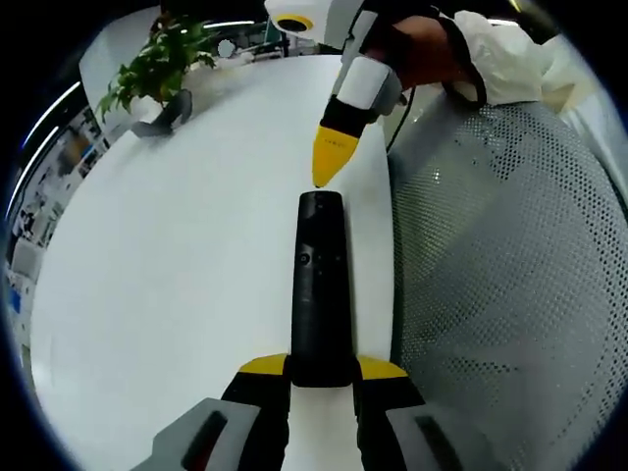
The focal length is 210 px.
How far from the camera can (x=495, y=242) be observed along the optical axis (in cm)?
10.3

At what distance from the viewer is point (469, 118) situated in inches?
4.60

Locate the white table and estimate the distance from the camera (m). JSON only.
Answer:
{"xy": [178, 274], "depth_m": 0.155}

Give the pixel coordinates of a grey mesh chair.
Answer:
(499, 286)

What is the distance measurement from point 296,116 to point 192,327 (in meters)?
0.33

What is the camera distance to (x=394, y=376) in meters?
0.07

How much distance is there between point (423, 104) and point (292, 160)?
0.555ft

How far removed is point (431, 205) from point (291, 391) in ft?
0.59

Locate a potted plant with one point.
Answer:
[157, 64]

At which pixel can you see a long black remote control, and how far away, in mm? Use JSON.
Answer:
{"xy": [321, 286], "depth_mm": 126}

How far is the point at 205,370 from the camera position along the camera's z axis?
0.12 meters

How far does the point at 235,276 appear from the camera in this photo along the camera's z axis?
0.15 meters

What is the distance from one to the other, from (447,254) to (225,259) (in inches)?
7.06

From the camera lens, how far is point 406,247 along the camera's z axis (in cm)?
18.0

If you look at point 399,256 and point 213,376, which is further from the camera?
point 399,256

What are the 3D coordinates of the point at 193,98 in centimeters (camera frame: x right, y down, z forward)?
(-32.8, -38.7, 33.2)

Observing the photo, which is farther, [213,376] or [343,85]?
[213,376]

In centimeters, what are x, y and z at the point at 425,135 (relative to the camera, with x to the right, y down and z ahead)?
(10.4, -12.1, 17.2)

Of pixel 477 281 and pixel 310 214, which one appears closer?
pixel 477 281

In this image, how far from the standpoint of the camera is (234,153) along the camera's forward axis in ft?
0.79

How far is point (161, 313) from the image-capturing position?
13.6cm
